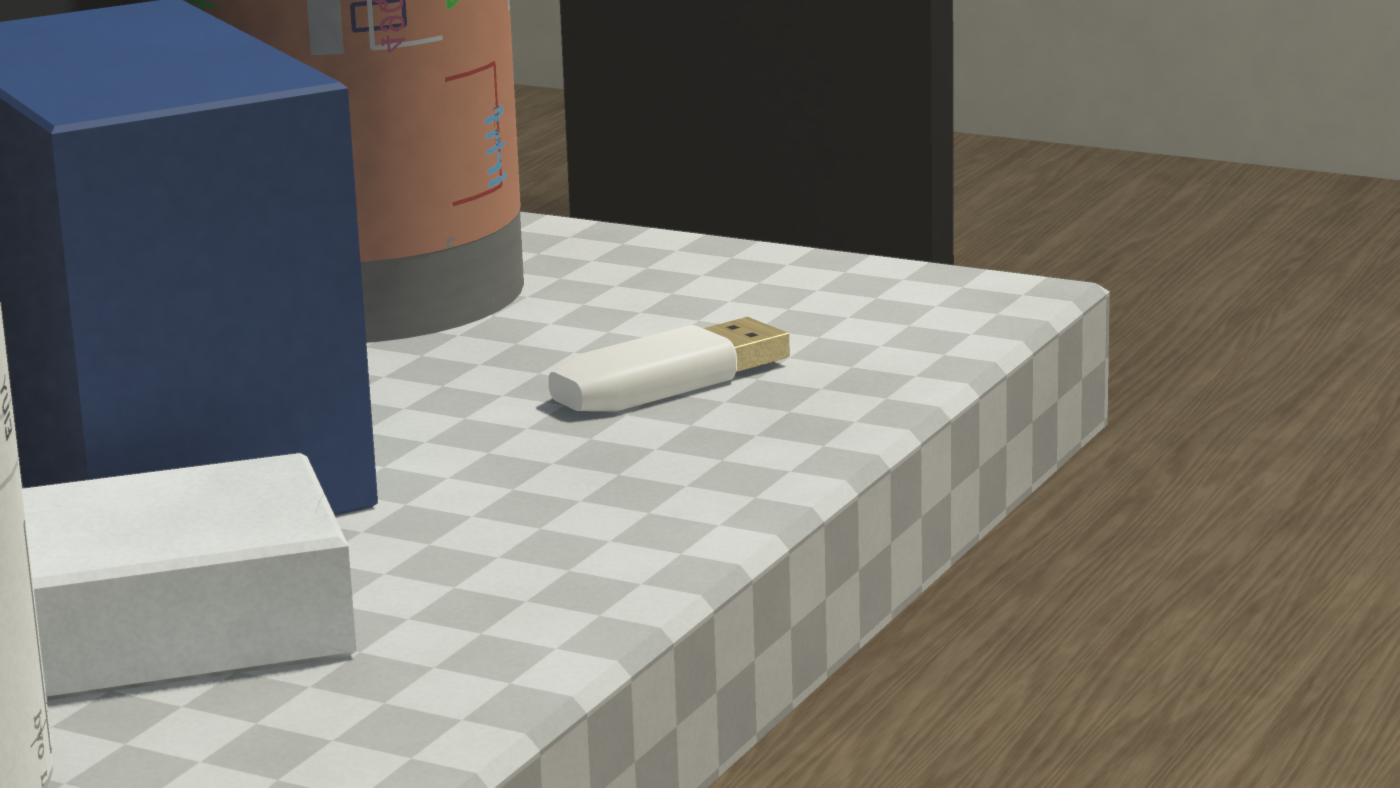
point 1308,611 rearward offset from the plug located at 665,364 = 1.885 m
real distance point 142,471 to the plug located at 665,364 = 0.097 m
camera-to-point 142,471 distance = 0.433 m
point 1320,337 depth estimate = 3.000 m
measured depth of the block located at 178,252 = 0.426 m
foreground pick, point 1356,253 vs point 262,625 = Point 262,625
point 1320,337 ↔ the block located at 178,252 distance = 2.667 m
